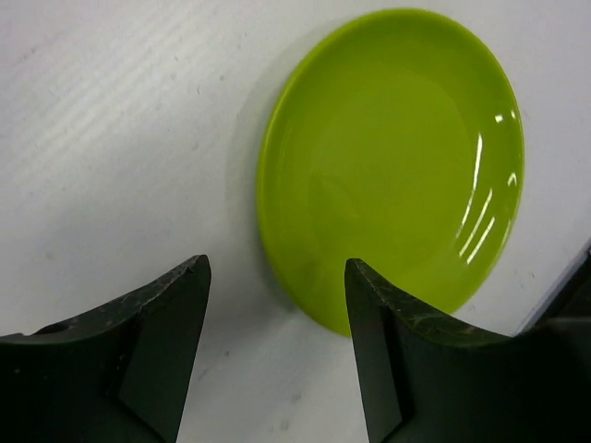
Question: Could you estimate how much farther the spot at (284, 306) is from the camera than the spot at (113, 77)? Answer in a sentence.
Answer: Measured from the camera, the spot at (284, 306) sits behind the spot at (113, 77) by 0.045 meters.

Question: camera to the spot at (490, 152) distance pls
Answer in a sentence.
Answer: The spot at (490, 152) lies at roughly 0.192 meters from the camera.

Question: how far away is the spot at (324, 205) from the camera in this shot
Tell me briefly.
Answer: The camera depth at the spot at (324, 205) is 0.164 meters.

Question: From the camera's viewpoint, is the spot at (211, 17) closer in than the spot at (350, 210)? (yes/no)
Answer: Yes

